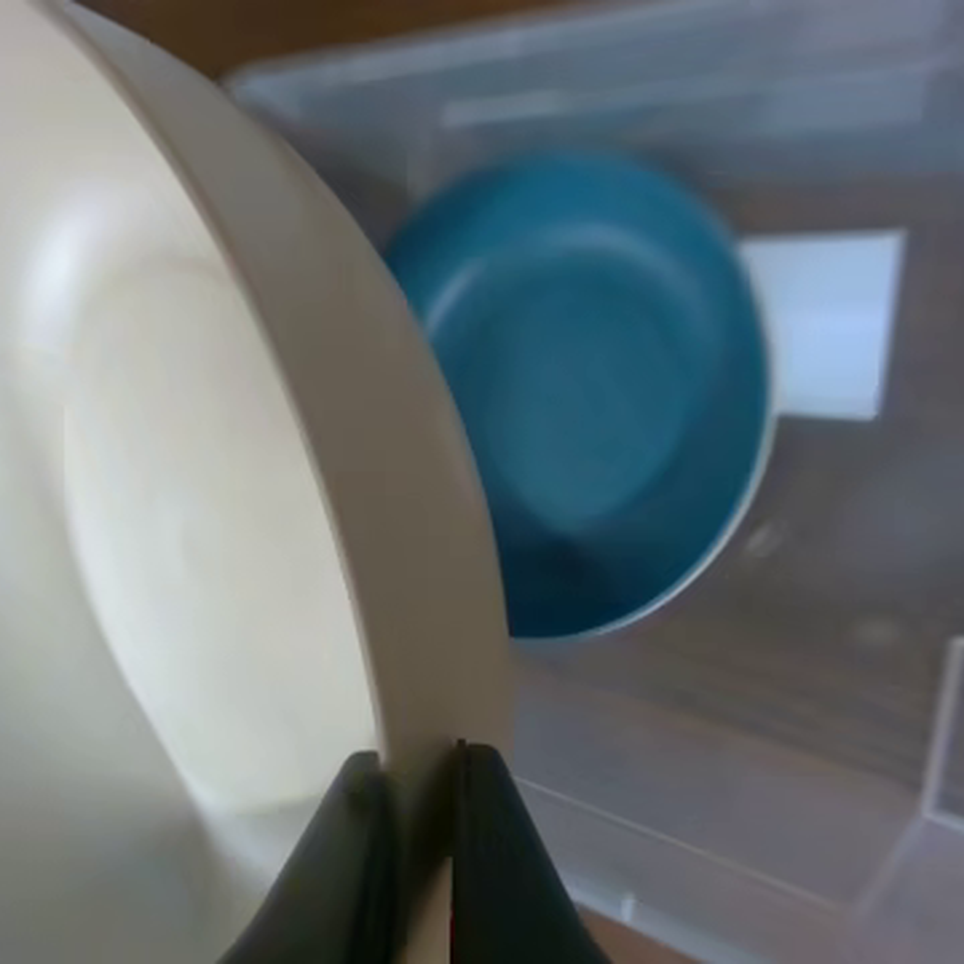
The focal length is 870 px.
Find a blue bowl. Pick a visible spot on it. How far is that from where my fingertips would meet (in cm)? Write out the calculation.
Where the fingertips would meet: pixel (397, 797), depth ≈ 9.5 cm
Blue bowl: pixel (563, 266), depth ≈ 39.3 cm
Ahead = object depth - fingertip depth = 39.3 - 9.5 = 29.8 cm
Right of the fingertips ≈ 7.5 cm
Down from the fingertips ≈ -13.1 cm
Straight-line distance = √(ahead² + right² + down²) = √(29.8² + 7.5² + (-13.1)²) = 33.4 cm
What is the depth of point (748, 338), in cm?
33.4
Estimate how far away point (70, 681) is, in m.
0.221
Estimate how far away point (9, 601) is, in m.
0.223
